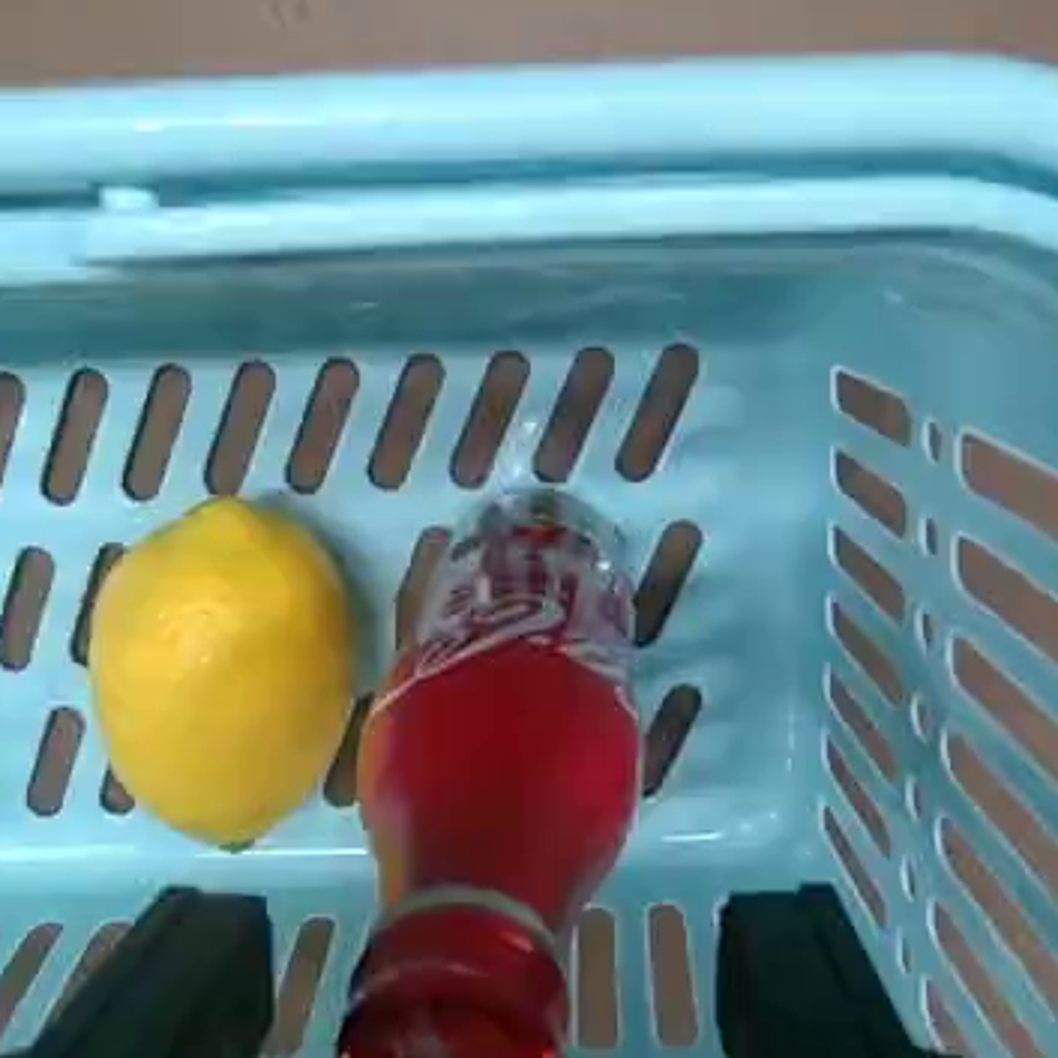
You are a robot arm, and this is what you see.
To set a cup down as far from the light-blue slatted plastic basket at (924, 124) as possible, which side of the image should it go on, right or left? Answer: left
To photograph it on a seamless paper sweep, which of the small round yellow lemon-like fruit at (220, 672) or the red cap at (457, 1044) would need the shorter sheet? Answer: the red cap
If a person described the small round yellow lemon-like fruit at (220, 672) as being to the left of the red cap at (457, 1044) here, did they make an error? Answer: no
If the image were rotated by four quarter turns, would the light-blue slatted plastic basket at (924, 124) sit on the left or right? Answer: right
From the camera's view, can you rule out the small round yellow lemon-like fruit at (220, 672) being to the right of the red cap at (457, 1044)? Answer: yes
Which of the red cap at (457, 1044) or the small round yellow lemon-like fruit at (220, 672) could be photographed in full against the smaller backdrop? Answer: the red cap
